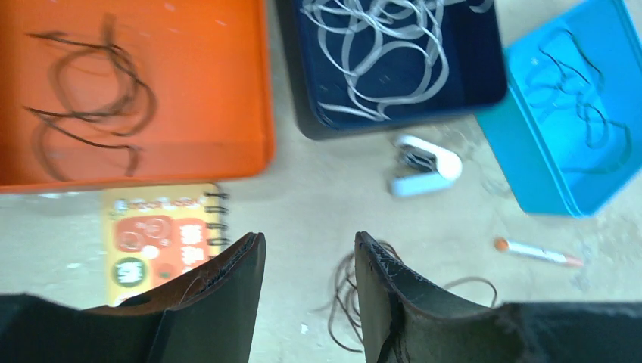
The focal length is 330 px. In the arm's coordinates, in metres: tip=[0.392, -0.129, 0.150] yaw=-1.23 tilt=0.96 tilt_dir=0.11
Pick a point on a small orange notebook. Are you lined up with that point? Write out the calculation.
Small orange notebook: pixel (163, 226)
Spot straight below the gripper: (266, 227)
Error right in the image ≈ -0.078 m
Error up in the image ≈ 0.001 m
Image right, in the arm's axes = (cos(yaw), sin(yaw)) = (cos(-1.23), sin(-1.23)) = (0.334, -0.942)
Image up, in the arm's axes = (-sin(yaw), cos(yaw)) = (0.942, 0.334)
Move = error right * image right + error up * image up = -0.078 * (0.334, -0.942) + 0.001 * (0.942, 0.334) = (-0.025, 0.074) m
New position = tip + move = (0.392, -0.129) + (-0.025, 0.074) = (0.367, -0.055) m
Distance to move = sqrt((-0.025)^2 + 0.074^2) = 0.078 m
Lined up (within 0.02 m)? 0.078 >= 0.02, so no
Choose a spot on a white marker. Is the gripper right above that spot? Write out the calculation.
White marker: pixel (506, 246)
Spot straight below the gripper: (266, 227)
Error right in the image ≈ 0.252 m
Error up in the image ≈ -0.023 m
Image right, in the arm's axes = (cos(yaw), sin(yaw)) = (cos(-1.23), sin(-1.23)) = (0.334, -0.942)
Image up, in the arm's axes = (-sin(yaw), cos(yaw)) = (0.942, 0.334)
Move = error right * image right + error up * image up = 0.252 * (0.334, -0.942) + (-0.023) * (0.942, 0.334) = (0.063, -0.245) m
New position = tip + move = (0.392, -0.129) + (0.063, -0.245) = (0.455, -0.374) m
Distance to move = sqrt(0.063^2 + (-0.245)^2) = 0.253 m
Lined up (within 0.02 m)? 0.253 >= 0.02, so no
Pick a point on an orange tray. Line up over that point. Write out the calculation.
Orange tray: pixel (194, 41)
Spot straight below the gripper: (266, 227)
Error right in the image ≈ -0.062 m
Error up in the image ≈ 0.149 m
Image right, in the arm's axes = (cos(yaw), sin(yaw)) = (cos(-1.23), sin(-1.23)) = (0.334, -0.942)
Image up, in the arm's axes = (-sin(yaw), cos(yaw)) = (0.942, 0.334)
Move = error right * image right + error up * image up = -0.062 * (0.334, -0.942) + 0.149 * (0.942, 0.334) = (0.120, 0.108) m
New position = tip + move = (0.392, -0.129) + (0.120, 0.108) = (0.512, -0.021) m
Distance to move = sqrt(0.120^2 + 0.108^2) = 0.161 m
Already lined up (within 0.02 m)? 0.161 >= 0.02, so no
